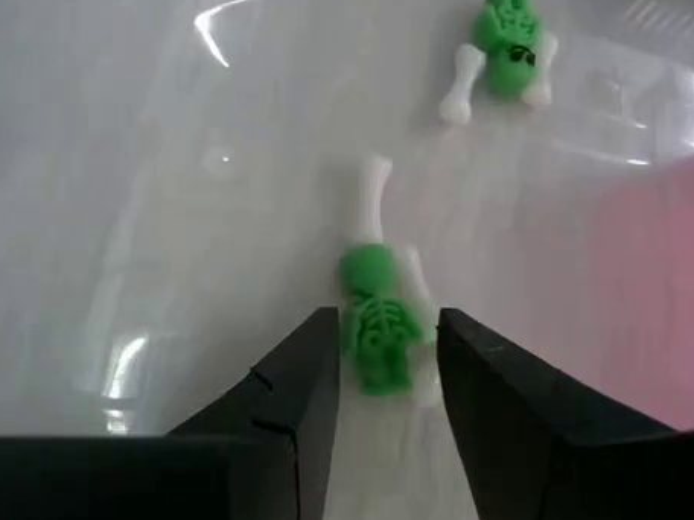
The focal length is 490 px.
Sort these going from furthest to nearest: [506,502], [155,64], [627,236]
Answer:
[627,236] > [155,64] > [506,502]

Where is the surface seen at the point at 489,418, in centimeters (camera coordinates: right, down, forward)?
(2.3, 2.6, 7.9)

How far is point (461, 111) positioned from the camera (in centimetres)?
13.7

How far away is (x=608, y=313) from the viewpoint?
136 mm

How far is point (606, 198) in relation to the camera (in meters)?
0.15

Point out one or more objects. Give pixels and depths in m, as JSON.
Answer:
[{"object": "green skeleton trinket", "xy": [379, 324], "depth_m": 0.112}]

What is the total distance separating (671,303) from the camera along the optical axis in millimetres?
143

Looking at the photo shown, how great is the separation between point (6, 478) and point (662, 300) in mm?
158

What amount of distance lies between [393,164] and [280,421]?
8.6 centimetres

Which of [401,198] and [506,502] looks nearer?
[506,502]

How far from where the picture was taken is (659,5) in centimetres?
17.3

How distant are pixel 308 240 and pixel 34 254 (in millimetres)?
59

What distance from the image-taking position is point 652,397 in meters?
0.13

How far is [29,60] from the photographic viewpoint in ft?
0.38

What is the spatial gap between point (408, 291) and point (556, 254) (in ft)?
0.15

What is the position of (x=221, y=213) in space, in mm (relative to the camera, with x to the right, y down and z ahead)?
(-29, -11, 117)

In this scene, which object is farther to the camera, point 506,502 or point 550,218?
point 550,218

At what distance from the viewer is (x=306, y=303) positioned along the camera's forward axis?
0.383 feet
